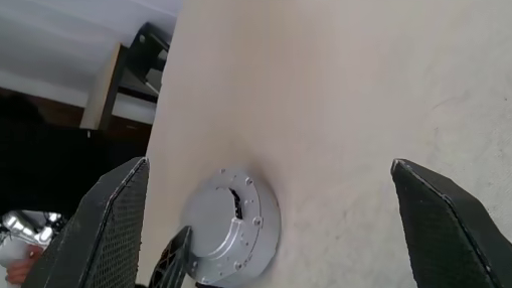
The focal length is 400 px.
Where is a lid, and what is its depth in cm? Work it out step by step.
Pixel: (223, 219)
Edge pixels: (226, 170), (238, 286)
Apparent size = √((238 − 226)² + (286 − 170)²) = 117 px
Real size ≈ 9.3 cm
Depth = focal length × real size ÷ apparent size = 400 × 9.3 ÷ 117 = 31.8 cm
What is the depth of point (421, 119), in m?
0.213
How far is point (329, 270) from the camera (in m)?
0.241
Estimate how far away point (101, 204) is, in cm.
7.8
